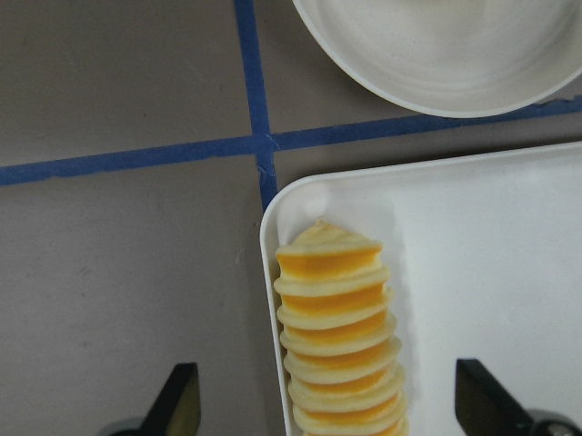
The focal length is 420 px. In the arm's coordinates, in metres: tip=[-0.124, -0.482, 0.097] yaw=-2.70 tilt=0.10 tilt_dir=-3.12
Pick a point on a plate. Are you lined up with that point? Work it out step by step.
Plate: pixel (446, 58)
Spot straight below the gripper: (305, 312)
Offset right in the image ≈ 0.085 m
Offset up in the image ≈ 0.131 m
Image right, in the arm's axes = (cos(yaw), sin(yaw)) = (cos(-2.70), sin(-2.70)) = (-0.904, -0.427)
Image up, in the arm's axes = (-sin(yaw), cos(yaw)) = (0.427, -0.904)
Move = offset right × image right + offset up × image up = 0.085 × (-0.904, -0.427) + 0.131 × (0.427, -0.904) = (-0.021, -0.155) m
New position = tip + move = (-0.124, -0.482) + (-0.021, -0.155) = (-0.145, -0.637) m
Length of the move = √((-0.021)² + (-0.155)²) = 0.156 m
Lined up (within 0.02 m)? 0.156 ≥ 0.02, so no
